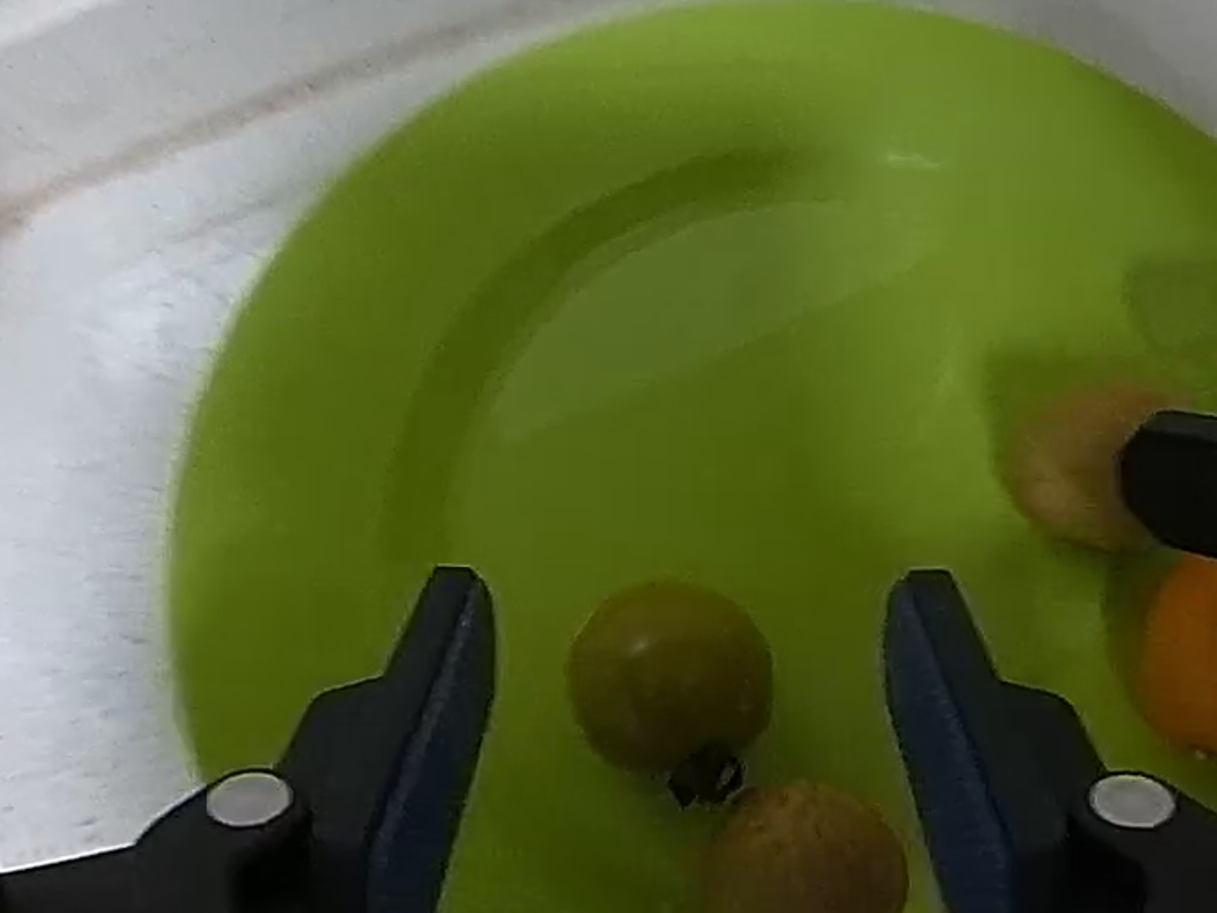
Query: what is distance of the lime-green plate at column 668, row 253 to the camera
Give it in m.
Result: 0.203 metres.
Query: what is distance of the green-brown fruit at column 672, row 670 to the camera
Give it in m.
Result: 0.137 metres.
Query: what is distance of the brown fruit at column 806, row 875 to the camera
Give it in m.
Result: 0.124 metres.
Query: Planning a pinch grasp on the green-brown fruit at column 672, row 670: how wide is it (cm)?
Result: 2.8 centimetres.
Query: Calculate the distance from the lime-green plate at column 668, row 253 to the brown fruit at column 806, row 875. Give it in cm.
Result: 11.6 centimetres.
